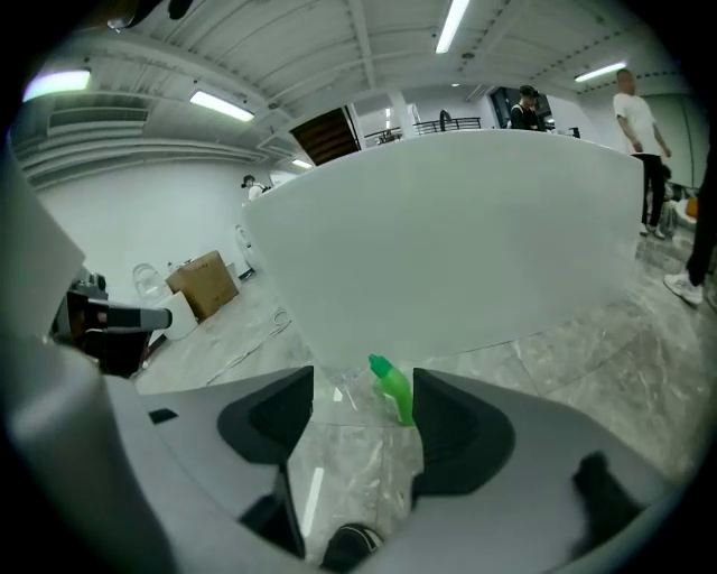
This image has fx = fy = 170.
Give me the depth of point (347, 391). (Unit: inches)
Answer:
The picture puts point (347, 391) at a depth of 18.8 in.
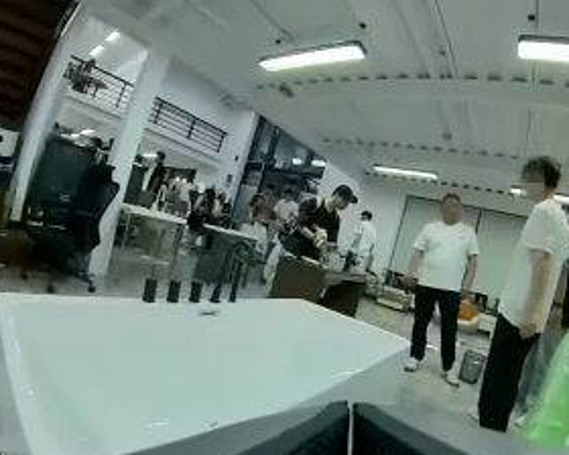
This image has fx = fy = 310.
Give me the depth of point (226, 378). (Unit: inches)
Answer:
The picture puts point (226, 378) at a depth of 28.6 in.
